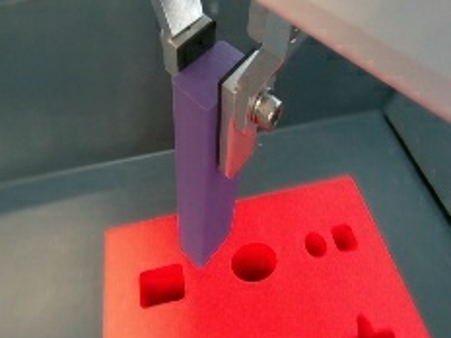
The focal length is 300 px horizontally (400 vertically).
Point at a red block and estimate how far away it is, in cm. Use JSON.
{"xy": [304, 305], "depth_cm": 22.6}
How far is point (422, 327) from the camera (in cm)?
21.4
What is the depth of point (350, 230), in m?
0.255
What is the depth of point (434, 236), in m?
0.303
